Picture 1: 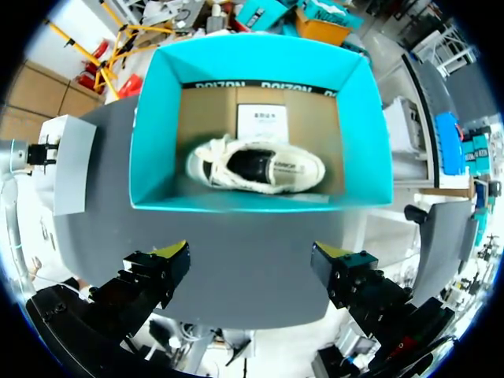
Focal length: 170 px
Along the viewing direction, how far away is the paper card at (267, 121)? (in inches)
13.6 in
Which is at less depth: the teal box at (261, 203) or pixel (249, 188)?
the teal box at (261, 203)
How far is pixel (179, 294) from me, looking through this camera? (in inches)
13.7 in
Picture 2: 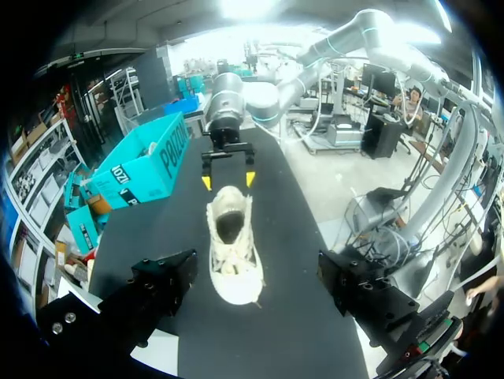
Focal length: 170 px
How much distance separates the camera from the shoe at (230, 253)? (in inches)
10.0 in
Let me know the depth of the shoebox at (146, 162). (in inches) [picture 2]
14.6 in
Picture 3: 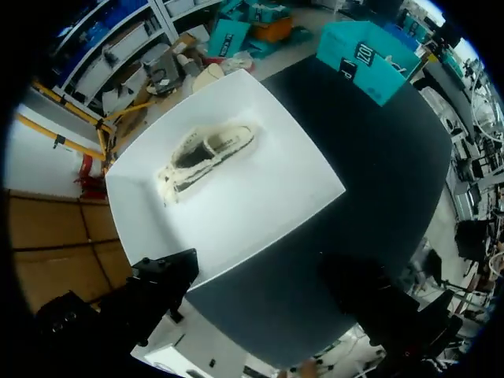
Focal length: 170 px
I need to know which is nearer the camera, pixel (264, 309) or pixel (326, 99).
pixel (264, 309)
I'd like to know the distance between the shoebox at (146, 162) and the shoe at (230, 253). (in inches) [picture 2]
13.2 in
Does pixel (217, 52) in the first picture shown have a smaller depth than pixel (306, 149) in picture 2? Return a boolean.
true
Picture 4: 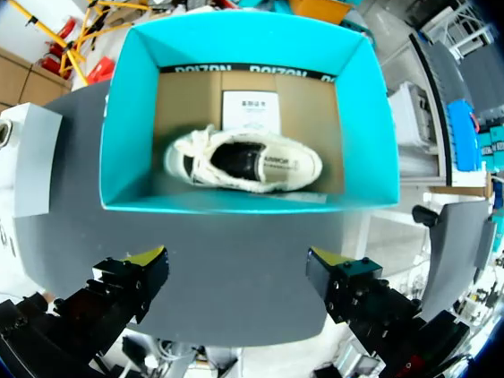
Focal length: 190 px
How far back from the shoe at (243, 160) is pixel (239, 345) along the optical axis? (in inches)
3.7 in
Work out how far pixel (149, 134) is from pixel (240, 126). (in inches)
6.9 in
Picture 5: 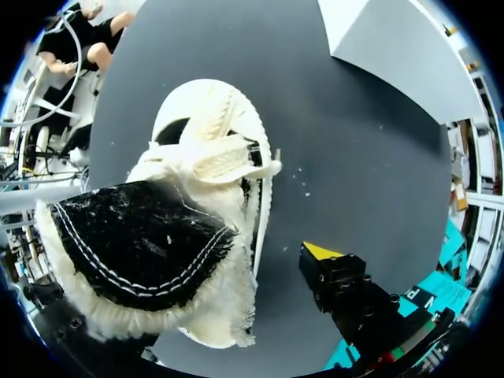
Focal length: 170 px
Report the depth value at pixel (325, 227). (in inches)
6.1 in
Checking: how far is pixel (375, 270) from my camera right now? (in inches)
6.3 in
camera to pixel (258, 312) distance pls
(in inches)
6.3 in
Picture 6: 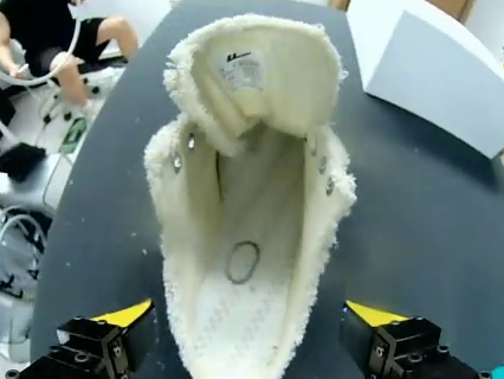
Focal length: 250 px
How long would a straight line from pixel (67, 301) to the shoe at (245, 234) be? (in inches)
6.3 in
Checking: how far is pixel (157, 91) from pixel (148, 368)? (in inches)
11.3 in
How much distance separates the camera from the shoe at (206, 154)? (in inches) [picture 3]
13.6 in
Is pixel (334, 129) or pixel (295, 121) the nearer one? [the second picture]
pixel (334, 129)
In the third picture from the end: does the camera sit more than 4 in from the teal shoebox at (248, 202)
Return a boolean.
true
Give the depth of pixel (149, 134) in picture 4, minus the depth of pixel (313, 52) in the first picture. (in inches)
3.4 in
